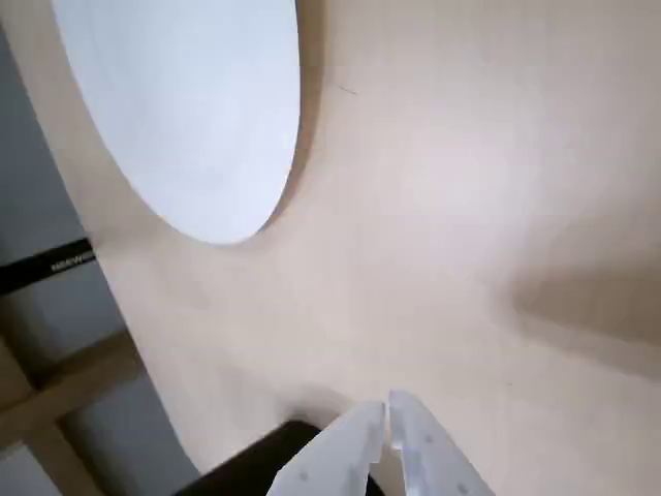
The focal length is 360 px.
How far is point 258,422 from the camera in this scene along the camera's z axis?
9.23 inches

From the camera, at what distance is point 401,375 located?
13.5 cm

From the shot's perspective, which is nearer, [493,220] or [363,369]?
[493,220]

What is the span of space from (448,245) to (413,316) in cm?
3.0

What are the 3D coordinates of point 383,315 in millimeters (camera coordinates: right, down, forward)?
(29, 16, 128)

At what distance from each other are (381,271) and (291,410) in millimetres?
117

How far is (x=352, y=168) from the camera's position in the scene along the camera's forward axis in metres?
0.110

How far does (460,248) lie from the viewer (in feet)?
0.323

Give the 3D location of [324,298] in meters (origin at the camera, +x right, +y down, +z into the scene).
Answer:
(0.009, 0.011, 0.144)

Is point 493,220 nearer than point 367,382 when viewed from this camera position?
Yes

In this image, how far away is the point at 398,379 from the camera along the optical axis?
0.137m

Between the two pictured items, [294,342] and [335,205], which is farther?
[294,342]

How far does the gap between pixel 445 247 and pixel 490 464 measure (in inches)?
3.24

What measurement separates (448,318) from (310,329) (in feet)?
0.208

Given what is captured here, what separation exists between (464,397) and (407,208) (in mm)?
67

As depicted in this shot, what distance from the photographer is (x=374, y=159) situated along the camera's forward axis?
104 millimetres

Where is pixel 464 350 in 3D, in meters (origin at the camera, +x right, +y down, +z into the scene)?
(0.051, 0.025, 0.113)

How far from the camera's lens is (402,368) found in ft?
0.435

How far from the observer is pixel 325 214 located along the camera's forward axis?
0.124m

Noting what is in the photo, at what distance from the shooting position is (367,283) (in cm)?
12.6

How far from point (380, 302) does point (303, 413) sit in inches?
3.86
